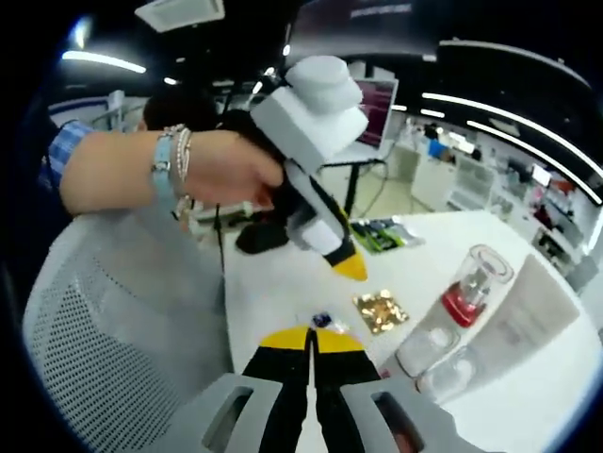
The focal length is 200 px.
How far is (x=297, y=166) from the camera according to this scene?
13.7 centimetres

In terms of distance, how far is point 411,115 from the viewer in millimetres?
3429

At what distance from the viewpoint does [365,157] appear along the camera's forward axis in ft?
1.678

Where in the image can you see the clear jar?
(450, 374)

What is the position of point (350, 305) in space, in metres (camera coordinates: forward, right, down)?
(0.265, 0.050, 0.097)

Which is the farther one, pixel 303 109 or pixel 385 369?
pixel 385 369

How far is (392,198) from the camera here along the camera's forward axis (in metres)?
2.727

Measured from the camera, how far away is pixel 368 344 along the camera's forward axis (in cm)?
21.2

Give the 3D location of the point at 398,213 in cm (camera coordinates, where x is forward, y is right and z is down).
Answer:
(232.6, 104.5, -27.6)

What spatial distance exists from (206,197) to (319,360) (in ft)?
0.482

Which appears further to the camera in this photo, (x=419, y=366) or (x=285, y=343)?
(x=419, y=366)

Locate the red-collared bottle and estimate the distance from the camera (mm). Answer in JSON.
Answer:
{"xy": [474, 286], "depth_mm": 103}

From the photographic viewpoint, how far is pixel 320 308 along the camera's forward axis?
0.845 feet

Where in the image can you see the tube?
(529, 316)

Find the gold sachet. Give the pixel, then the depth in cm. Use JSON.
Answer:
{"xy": [382, 310], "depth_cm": 25.7}

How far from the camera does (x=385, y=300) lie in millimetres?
273

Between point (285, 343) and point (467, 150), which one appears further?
point (467, 150)

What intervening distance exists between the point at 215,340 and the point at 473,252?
273mm

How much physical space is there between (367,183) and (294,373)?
331.2 cm

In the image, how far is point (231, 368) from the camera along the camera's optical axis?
178 mm

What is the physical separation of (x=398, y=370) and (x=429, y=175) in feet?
9.573
